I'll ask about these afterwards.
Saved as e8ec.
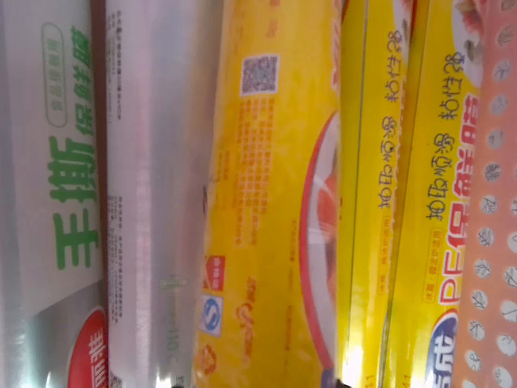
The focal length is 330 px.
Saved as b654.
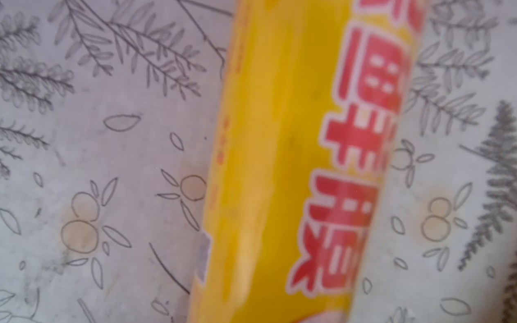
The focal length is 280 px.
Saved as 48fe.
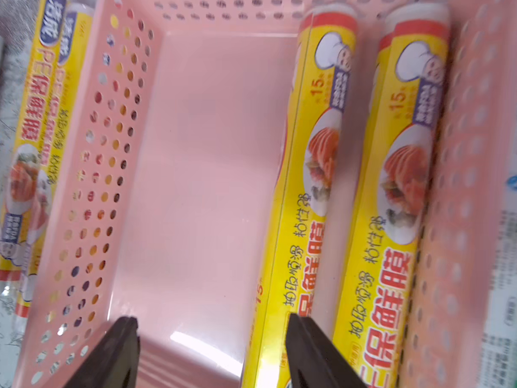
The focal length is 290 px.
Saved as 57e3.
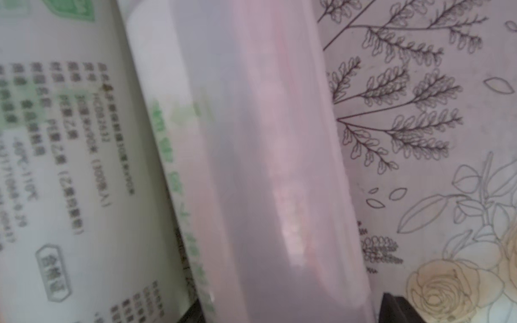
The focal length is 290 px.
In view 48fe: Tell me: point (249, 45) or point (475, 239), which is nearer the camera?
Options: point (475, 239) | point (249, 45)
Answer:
point (475, 239)
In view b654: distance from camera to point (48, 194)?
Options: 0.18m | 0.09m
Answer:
0.09m
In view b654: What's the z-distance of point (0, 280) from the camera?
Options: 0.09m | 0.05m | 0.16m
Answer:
0.09m
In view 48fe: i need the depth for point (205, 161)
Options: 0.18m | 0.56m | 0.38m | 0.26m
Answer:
0.26m
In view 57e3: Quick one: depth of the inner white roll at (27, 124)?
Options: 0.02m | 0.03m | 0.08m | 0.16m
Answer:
0.08m
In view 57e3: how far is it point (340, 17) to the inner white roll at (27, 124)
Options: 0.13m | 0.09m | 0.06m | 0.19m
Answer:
0.09m
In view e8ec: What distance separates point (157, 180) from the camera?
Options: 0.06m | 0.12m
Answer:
0.12m
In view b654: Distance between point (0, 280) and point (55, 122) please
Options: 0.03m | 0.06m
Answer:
0.06m
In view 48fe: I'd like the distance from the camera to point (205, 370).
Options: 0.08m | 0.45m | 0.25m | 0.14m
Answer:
0.25m
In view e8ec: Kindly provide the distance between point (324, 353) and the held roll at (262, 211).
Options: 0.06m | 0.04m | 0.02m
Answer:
0.04m
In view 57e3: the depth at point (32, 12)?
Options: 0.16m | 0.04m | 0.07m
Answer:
0.07m
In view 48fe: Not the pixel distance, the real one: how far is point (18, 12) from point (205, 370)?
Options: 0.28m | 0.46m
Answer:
0.46m
